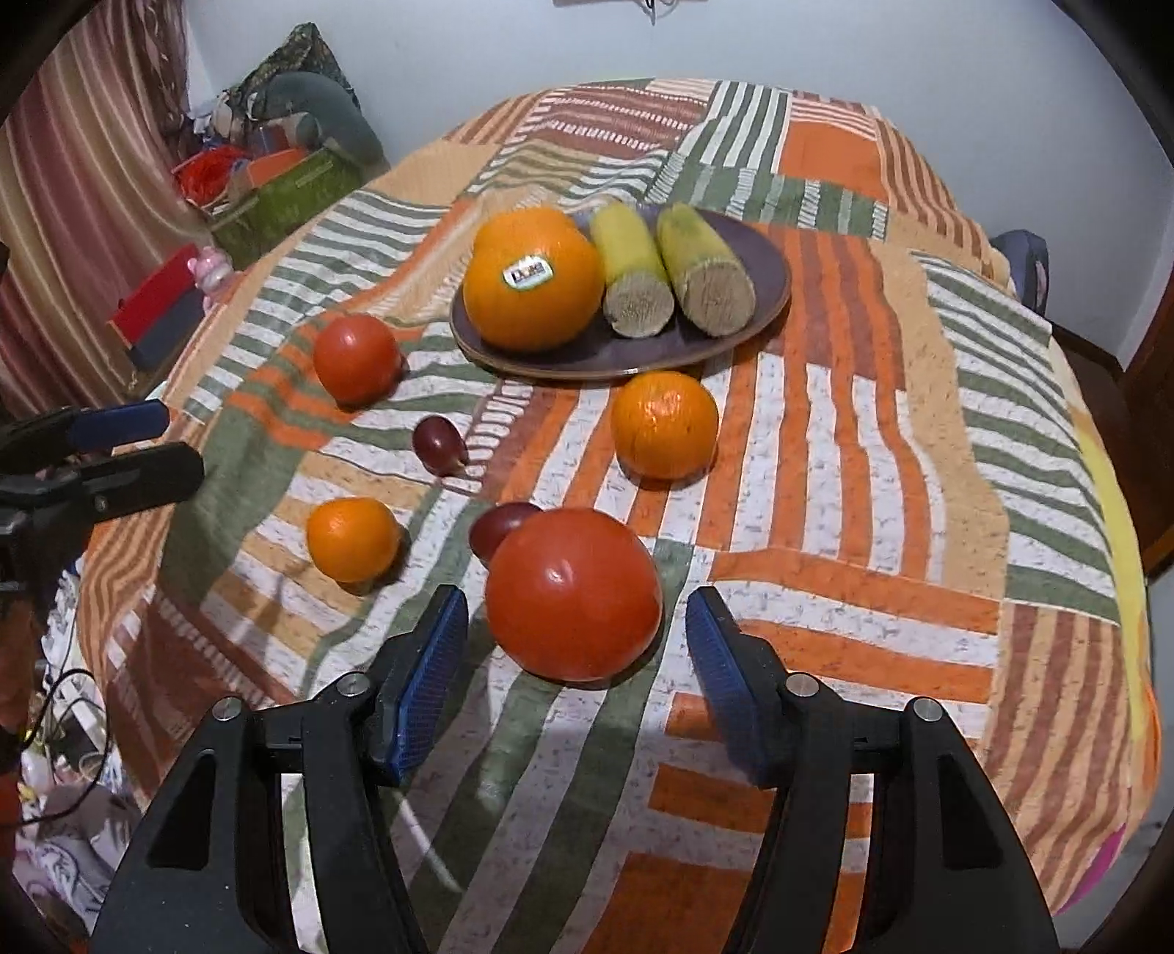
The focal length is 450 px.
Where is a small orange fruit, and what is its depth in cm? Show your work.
Pixel: (666, 422)
Opposite edges: (665, 371), (665, 480)
Size in pixels = 480 − 371 = 109 px
Actual size ≈ 3.7 cm
Distance = focal length × actual size ÷ size in pixels = 450 × 3.7 ÷ 109 = 15.3 cm
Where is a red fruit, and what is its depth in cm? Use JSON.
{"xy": [572, 588], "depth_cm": 10.2}
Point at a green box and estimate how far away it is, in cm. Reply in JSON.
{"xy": [246, 230], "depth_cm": 102.3}
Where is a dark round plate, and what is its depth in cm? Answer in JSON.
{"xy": [596, 356], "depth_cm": 20.5}
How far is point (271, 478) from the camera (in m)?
0.196
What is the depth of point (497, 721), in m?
0.106
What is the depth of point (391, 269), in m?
0.338
